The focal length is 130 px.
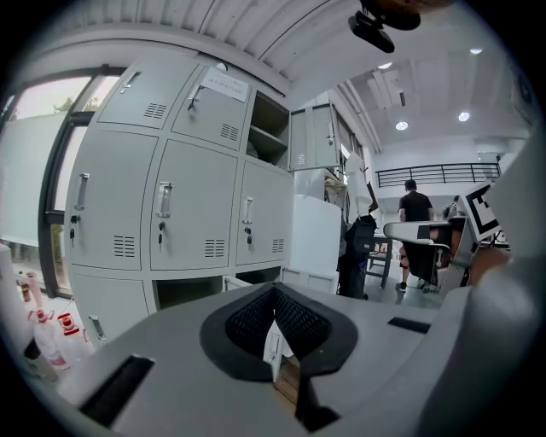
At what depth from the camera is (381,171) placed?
4935mm

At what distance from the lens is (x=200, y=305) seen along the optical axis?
6.8 cm

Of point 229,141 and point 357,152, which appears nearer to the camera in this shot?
point 229,141

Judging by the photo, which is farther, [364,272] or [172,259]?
[364,272]

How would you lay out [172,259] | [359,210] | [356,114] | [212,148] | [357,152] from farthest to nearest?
[357,152], [356,114], [359,210], [212,148], [172,259]

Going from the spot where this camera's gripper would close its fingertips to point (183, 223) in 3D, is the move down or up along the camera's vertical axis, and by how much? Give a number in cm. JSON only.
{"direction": "up", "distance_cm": 4.3}

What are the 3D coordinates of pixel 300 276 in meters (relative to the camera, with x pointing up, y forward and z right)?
(-0.266, 0.565, 0.135)

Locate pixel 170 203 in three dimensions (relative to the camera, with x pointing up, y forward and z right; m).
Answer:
(0.051, 0.336, -0.314)

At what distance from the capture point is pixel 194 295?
56.8cm

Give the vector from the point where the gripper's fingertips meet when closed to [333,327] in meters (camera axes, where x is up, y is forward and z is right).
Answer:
(0.001, -0.061, 0.022)

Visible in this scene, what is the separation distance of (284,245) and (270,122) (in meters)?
0.788

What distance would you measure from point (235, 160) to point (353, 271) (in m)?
1.544

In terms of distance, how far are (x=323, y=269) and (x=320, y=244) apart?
189 millimetres

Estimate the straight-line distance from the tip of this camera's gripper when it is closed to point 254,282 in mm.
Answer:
806

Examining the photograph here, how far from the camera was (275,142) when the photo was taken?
67.3 cm

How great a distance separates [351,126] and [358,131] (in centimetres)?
40.0

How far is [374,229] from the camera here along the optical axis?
3.827 feet

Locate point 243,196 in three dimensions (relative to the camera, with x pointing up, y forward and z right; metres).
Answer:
(0.092, 0.494, -0.111)

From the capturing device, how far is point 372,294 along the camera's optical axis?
1330 mm

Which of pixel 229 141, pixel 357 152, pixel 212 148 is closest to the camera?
pixel 212 148

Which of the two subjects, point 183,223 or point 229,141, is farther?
point 229,141

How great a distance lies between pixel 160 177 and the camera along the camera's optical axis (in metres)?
0.313

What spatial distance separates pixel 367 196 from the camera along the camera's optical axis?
41.44 inches

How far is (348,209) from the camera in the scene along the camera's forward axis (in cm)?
115.8

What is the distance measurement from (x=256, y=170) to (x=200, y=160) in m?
0.226

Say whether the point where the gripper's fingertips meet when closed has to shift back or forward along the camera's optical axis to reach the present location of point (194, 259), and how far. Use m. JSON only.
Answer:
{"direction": "forward", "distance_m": 0.272}

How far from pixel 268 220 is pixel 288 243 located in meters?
0.177
